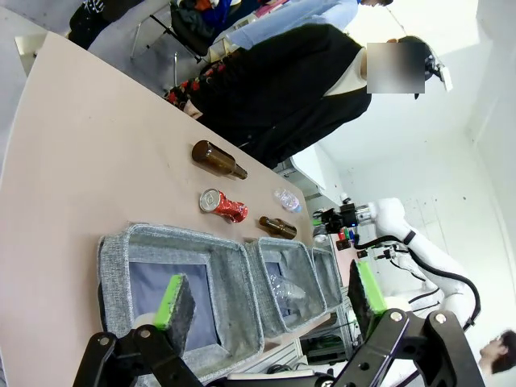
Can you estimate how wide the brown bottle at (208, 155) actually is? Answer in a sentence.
The estimated width of the brown bottle at (208, 155) is 50 millimetres.
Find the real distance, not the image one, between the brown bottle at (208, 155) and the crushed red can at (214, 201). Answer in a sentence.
The estimated distance from the crushed red can at (214, 201) to the brown bottle at (208, 155) is 111 millimetres.
